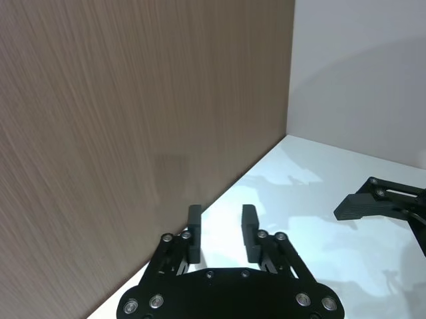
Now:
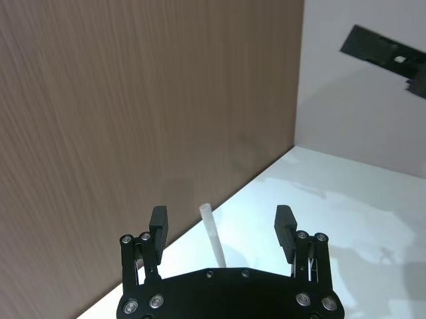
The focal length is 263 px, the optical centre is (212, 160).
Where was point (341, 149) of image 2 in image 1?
[336, 138]
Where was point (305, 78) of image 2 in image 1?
[299, 62]
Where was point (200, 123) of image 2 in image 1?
[184, 122]
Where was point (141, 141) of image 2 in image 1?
[118, 148]
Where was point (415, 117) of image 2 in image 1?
[415, 105]
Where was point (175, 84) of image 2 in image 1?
[154, 80]
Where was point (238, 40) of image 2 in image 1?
[225, 24]
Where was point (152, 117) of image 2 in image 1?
[129, 121]
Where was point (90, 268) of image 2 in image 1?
[69, 288]
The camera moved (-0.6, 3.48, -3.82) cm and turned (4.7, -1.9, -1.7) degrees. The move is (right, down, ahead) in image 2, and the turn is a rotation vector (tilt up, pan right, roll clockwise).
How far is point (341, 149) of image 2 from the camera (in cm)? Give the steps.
Match in image 1: (336, 138)
Lens distortion: small
With the camera's turn undone = (336, 138) rotated by (-4.7, 1.9, 1.7) degrees = (347, 163)
Parallax in y = 163 - 149 = 14 px
Pixels from centre = 163 - 160 = 3 px
Depth = (focal length * move down - pixels from centre * move ahead) / parallax = (263 * 3.48 - 3 * (-3.82)) / 14 = (915.24 - (-11.46)) / 14 = 926.7 / 14 = 66.2 cm
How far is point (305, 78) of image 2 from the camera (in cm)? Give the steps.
Match in image 1: (299, 62)
Lens distortion: small
With the camera's turn undone = (299, 62) rotated by (-4.7, 1.9, 1.7) degrees = (309, 88)
Parallax in y = 88 - 78 = 10 px
Pixels from centre = 88 - 160 = -72 px
Depth = (focal length * move down - pixels from centre * move ahead) / parallax = (263 * 3.48 - (-72) * (-3.82)) / 10 = (915.24 - 275.04) / 10 = 640.2 / 10 = 64.0 cm
